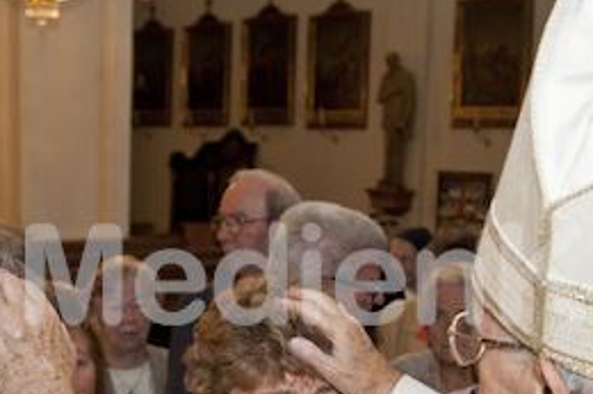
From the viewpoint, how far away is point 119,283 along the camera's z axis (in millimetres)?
3790

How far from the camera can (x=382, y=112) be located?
11957mm

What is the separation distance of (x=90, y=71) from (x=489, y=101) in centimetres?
485

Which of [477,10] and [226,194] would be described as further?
[477,10]

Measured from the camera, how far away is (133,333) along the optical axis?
370 cm

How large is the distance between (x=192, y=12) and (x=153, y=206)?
9.02 ft

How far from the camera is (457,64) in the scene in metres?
11.2

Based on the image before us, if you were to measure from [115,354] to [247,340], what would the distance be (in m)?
1.61

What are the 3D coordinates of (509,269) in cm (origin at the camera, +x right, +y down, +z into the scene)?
(29, 10, 140)

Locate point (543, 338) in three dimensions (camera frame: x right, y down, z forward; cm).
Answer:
(32, 18, 132)

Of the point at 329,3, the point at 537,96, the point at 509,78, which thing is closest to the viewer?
the point at 537,96

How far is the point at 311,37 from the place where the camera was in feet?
42.4

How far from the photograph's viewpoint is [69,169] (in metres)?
7.62

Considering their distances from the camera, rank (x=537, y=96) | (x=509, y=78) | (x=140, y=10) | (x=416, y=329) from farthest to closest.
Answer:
(x=140, y=10), (x=509, y=78), (x=416, y=329), (x=537, y=96)

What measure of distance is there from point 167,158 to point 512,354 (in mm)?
13585

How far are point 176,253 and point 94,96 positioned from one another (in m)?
2.31

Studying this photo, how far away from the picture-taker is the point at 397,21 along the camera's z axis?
1181 cm

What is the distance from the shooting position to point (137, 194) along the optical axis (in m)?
15.3

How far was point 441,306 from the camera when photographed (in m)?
3.93

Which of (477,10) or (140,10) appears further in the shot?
(140,10)

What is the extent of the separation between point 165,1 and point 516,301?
1394cm

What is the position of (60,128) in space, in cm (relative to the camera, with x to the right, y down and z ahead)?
(-166, -48, 752)

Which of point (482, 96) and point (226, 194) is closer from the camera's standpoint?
point (226, 194)
